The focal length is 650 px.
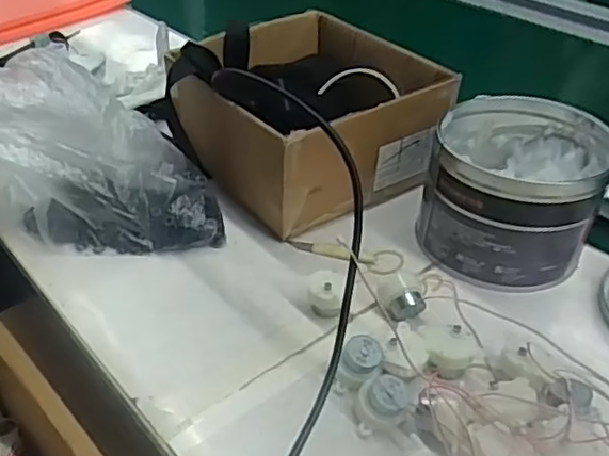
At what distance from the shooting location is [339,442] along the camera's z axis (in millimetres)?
414

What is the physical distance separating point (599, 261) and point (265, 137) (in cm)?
27.7

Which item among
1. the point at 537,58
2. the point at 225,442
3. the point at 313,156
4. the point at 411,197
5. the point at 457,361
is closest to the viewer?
the point at 225,442

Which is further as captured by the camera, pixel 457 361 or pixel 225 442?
pixel 457 361

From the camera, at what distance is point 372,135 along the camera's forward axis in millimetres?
550

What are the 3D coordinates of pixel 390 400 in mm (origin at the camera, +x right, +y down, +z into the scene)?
(52, 107, 411)

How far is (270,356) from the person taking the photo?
462 millimetres

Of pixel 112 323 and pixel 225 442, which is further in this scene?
pixel 112 323

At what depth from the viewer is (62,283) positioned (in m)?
0.504

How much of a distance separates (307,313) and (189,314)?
0.302 ft

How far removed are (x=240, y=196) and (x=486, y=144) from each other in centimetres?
21.7

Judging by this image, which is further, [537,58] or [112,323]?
[537,58]

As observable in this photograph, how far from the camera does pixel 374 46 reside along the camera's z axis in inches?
24.80

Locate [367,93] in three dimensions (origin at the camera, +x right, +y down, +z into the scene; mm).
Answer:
(57, -128, 635)

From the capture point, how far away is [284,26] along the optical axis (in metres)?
0.664

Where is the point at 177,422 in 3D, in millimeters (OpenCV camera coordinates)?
(-84, 128, 414)

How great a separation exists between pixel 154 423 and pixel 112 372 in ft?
0.179

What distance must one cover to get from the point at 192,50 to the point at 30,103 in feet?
0.482

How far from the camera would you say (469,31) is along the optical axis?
1.428 m

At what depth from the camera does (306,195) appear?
1.745ft

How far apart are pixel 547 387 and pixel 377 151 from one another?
0.766 feet

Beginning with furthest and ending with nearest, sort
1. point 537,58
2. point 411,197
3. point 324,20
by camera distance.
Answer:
point 537,58 → point 324,20 → point 411,197

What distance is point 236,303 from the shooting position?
504 mm
